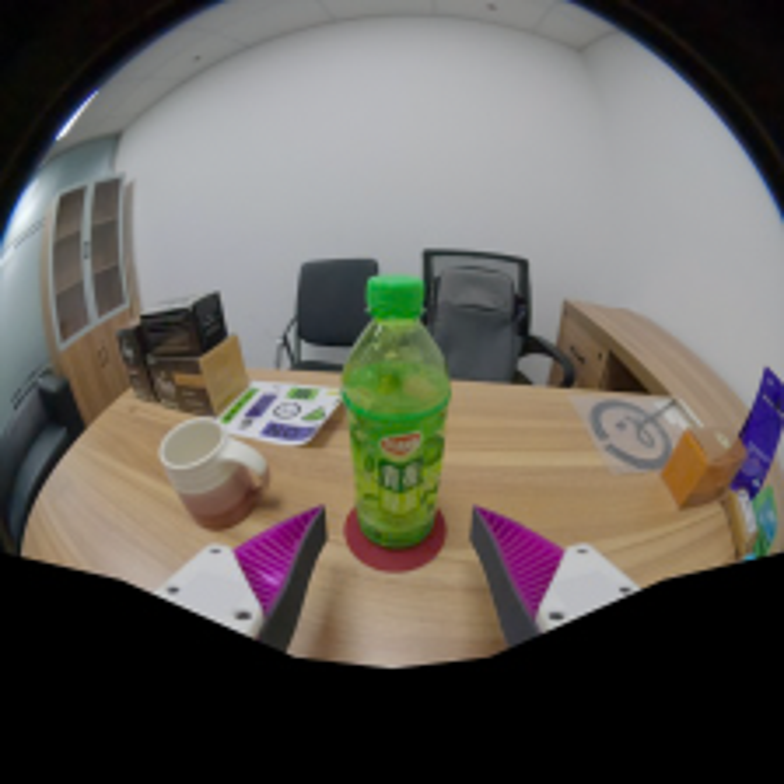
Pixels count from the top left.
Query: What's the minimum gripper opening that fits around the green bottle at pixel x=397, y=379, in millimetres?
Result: 51 millimetres.
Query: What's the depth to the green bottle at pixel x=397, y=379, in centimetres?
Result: 15.3 centimetres.
